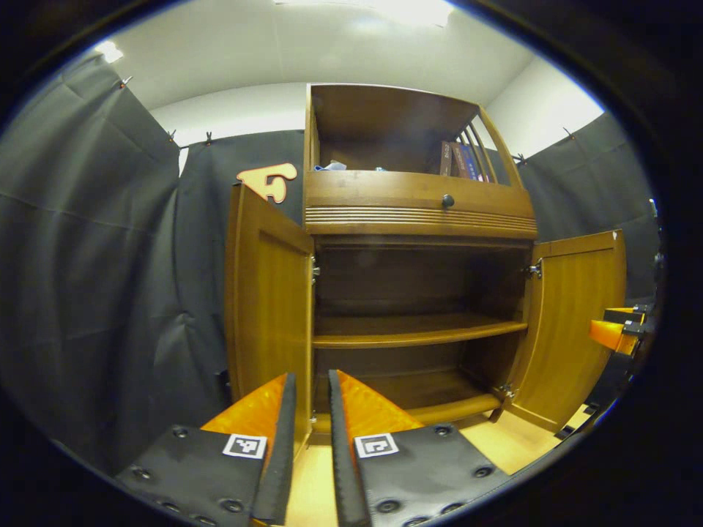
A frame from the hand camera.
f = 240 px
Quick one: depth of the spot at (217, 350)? 86.8 cm
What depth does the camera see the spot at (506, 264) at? 59.1 cm
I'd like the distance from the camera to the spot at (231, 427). 6.4 cm
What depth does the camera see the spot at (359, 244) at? 47.9 cm
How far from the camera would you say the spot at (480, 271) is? 74.4 cm
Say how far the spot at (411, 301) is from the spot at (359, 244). 43.4 cm
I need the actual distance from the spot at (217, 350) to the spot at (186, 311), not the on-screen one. 25.1 cm
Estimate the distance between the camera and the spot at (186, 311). 80.6 cm
